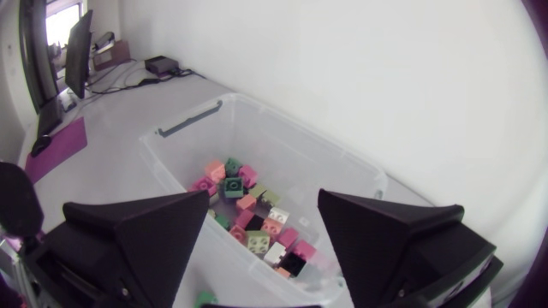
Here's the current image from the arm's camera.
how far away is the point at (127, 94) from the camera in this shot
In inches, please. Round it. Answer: 26 in
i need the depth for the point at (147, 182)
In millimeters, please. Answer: 366 mm
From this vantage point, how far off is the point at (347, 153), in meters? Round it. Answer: 0.24 m
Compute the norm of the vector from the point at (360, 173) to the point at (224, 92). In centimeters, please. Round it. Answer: 61 cm
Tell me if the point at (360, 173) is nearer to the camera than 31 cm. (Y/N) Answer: Y
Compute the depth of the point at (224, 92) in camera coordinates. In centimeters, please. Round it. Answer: 72 cm
